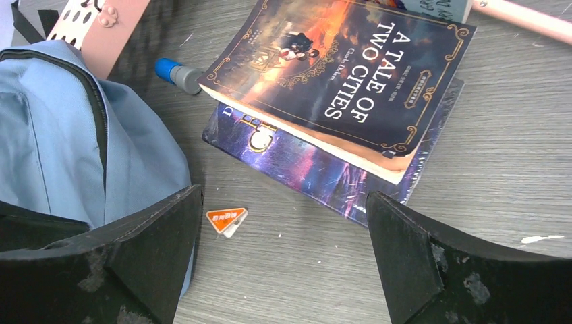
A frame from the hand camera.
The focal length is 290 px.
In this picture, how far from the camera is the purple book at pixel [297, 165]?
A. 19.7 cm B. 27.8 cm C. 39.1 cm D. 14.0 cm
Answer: B.
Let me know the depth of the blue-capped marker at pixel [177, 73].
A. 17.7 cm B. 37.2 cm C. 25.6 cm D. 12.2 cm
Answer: B.
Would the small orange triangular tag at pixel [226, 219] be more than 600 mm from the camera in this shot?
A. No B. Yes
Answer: A.
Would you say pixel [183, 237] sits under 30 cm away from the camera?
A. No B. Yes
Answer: B.
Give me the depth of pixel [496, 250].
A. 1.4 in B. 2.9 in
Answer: B.
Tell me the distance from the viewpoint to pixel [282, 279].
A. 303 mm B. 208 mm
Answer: A.
